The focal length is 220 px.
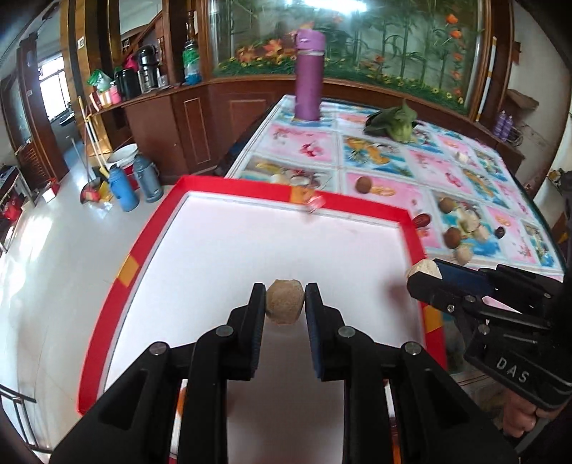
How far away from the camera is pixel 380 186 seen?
0.291 metres

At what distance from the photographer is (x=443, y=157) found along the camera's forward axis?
390mm

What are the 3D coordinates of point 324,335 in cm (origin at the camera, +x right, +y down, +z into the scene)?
(1.6, 3.8, 7.7)

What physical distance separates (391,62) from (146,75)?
1629 millimetres

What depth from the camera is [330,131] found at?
41.6 centimetres

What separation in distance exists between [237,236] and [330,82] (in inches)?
47.18

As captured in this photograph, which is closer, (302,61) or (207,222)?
(207,222)

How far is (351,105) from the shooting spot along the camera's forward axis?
554 mm

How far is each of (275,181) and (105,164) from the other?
5.947 feet

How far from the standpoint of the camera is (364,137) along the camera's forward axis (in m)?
0.405

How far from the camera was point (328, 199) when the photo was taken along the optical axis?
225 millimetres

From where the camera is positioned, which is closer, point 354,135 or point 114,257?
point 354,135

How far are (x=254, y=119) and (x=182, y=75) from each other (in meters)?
0.586

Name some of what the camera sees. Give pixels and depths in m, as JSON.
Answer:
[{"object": "purple flask", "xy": [309, 79], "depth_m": 0.382}, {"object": "red-rimmed tray", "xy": [232, 184], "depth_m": 0.228}, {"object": "green leafy vegetable", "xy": [393, 123], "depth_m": 0.378}, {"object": "rough tan round fruit", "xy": [285, 305], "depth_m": 0.110}]

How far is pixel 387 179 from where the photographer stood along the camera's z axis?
1.000 ft

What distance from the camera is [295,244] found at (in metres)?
0.209

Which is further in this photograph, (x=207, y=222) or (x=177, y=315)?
(x=207, y=222)

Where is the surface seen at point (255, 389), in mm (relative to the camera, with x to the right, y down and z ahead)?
(-19, 105, 121)
